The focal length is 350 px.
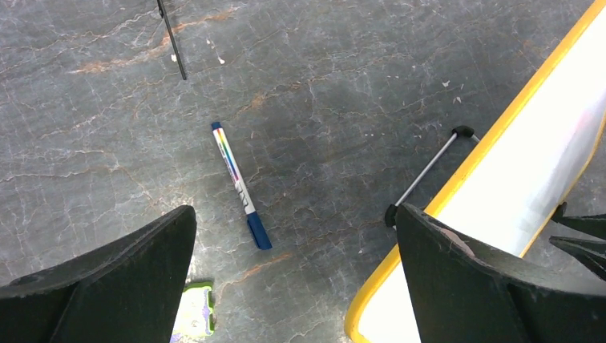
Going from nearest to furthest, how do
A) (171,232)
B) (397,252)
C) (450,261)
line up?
(450,261) < (171,232) < (397,252)

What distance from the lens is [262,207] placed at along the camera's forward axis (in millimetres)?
367

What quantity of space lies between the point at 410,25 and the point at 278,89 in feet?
0.603

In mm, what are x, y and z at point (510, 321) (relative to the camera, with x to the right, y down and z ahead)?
(42, 30, 70)

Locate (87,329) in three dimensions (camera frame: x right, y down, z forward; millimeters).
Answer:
(-46, 34, 72)

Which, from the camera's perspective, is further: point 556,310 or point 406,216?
point 406,216

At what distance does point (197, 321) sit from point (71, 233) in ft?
0.483

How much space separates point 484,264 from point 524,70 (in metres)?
0.466

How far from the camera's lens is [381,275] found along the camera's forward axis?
0.177 m

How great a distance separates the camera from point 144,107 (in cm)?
34.7

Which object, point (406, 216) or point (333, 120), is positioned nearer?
point (406, 216)

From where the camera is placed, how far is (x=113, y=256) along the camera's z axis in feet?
0.297

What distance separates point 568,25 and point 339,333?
1.649 ft

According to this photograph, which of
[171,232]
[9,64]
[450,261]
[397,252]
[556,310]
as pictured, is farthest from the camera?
[9,64]

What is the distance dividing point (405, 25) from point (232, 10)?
8.01 inches

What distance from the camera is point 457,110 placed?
424mm

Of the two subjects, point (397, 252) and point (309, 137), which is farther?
point (309, 137)

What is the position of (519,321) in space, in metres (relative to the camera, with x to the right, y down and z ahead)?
(0.042, 0.029, 0.067)

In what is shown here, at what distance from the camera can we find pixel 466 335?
0.287ft

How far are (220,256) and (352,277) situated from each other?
146 millimetres

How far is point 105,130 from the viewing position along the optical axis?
33.8 centimetres

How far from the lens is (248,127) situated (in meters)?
0.368

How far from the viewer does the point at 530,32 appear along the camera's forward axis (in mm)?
455
